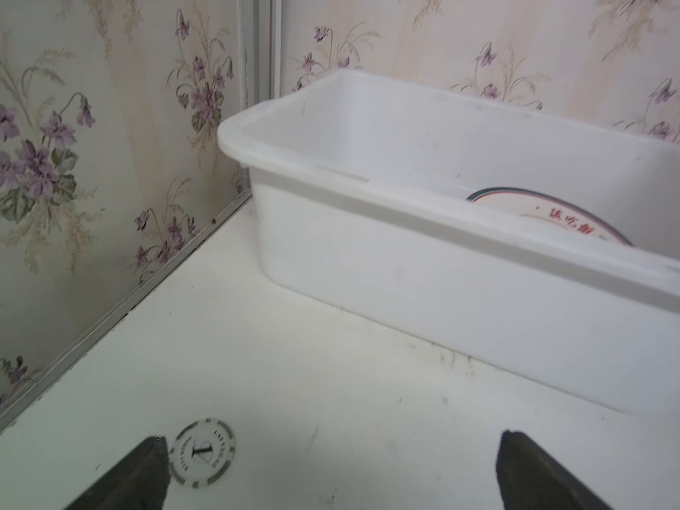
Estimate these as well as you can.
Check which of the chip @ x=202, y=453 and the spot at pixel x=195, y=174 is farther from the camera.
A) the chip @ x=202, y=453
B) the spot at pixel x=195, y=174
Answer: B
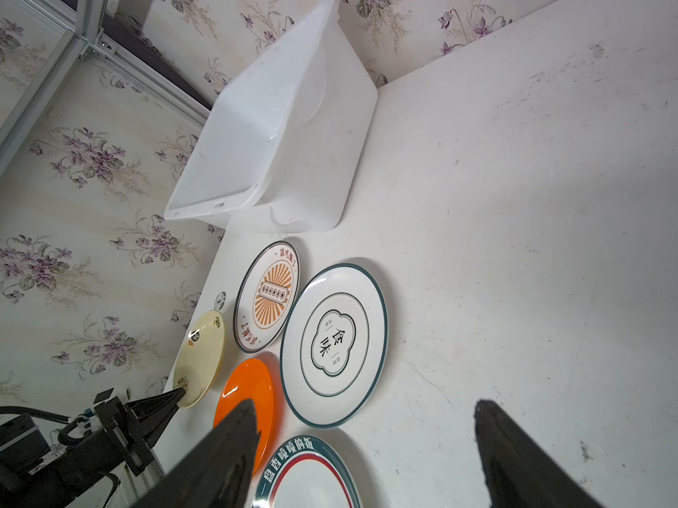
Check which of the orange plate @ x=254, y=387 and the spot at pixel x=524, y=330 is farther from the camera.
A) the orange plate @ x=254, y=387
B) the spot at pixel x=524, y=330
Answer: A
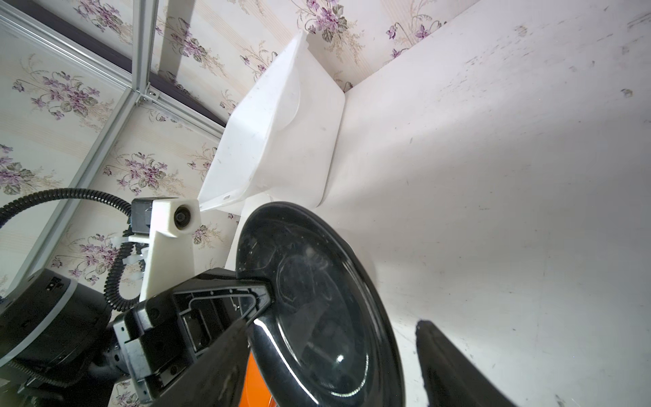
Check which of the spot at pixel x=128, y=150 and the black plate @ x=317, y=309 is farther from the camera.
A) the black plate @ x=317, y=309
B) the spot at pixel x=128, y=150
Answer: B
